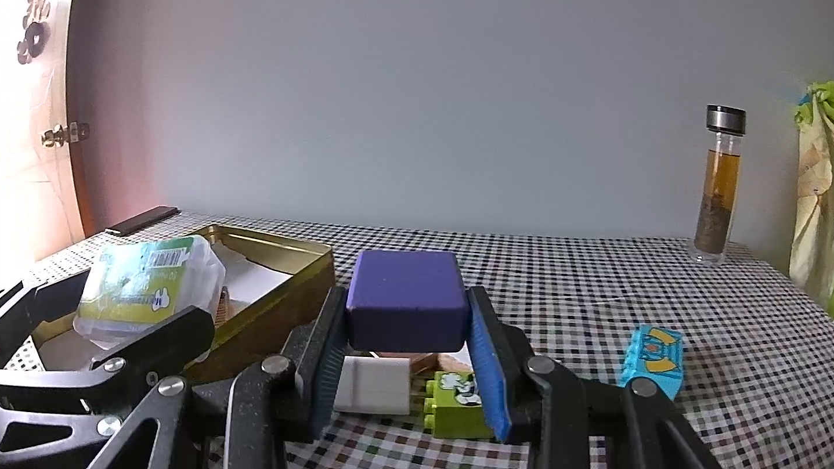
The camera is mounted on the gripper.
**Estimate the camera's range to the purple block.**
about 4.2 in

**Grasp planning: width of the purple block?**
about 1.5 in

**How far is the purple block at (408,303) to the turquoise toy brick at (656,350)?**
about 8.0 in

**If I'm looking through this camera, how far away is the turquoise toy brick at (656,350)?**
about 7.3 in

